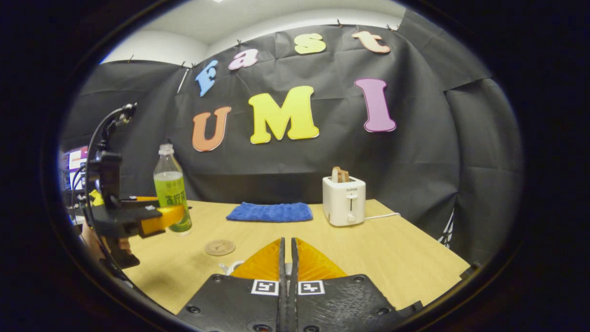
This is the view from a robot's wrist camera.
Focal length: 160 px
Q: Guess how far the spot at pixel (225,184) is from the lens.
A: It's roughly 0.790 m from the lens.
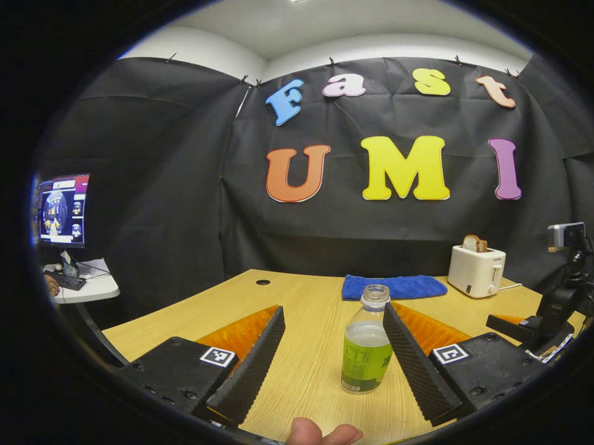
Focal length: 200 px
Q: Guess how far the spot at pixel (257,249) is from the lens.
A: It's roughly 0.858 m from the lens.
